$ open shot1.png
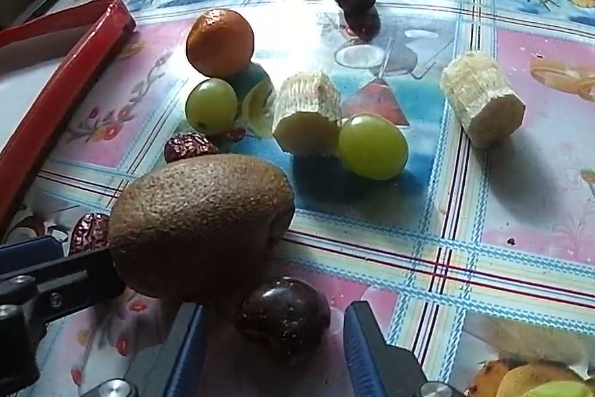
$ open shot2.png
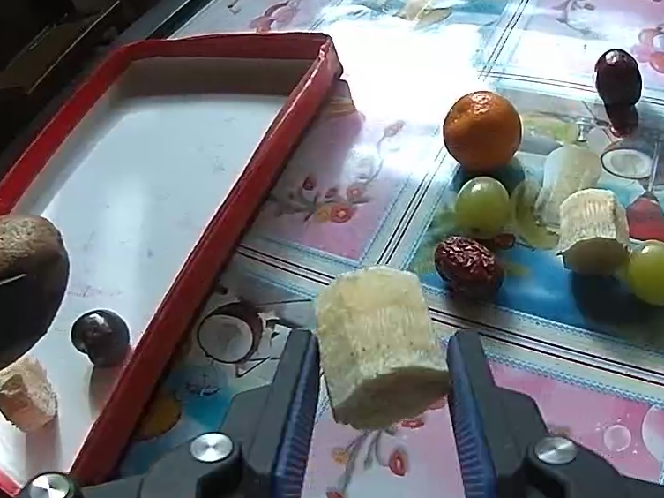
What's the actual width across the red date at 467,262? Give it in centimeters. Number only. 2.7
